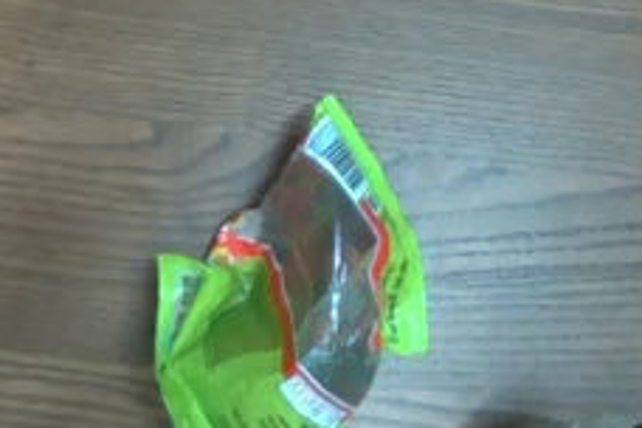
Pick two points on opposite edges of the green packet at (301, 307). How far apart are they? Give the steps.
True size ≈ 14.5 cm
Edge pixels: (176, 427), (400, 214)
Size in pixels = sqrt((400 - 176)^2 + (427 - 214)^2) = 309 px
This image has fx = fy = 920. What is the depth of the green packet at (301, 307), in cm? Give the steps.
Depth = focal length * true size / size in pixels = 920 * 14.5 / 309 = 43.2 cm
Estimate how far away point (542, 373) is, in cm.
46.1
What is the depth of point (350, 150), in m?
0.436
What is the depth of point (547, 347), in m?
0.465
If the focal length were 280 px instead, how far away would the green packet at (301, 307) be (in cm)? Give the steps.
Depth = focal length * true size / size in pixels = 280 * 14.5 / 309 = 13.1 cm
